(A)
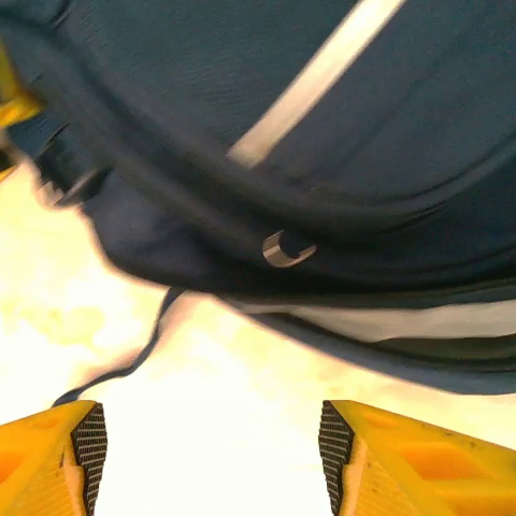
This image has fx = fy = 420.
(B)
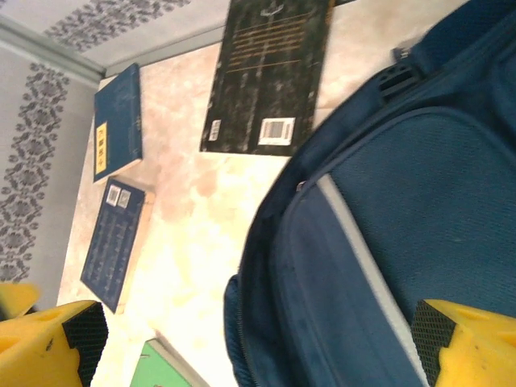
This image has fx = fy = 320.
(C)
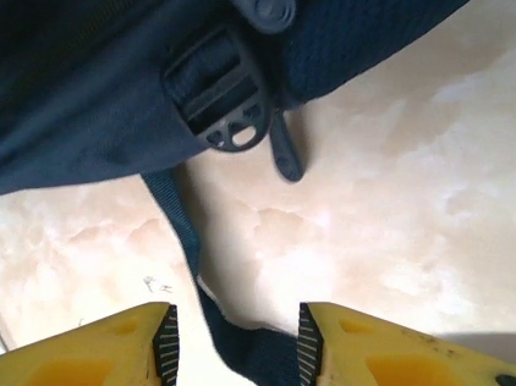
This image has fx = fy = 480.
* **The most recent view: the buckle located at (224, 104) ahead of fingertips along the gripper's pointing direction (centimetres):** 7
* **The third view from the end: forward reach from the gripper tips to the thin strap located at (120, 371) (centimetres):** 12
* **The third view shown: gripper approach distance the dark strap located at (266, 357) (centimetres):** 6
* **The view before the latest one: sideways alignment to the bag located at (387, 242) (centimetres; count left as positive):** -9
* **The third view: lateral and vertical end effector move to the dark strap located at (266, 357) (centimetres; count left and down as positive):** (-1, 8)
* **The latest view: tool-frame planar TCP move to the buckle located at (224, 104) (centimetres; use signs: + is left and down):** (0, -2)
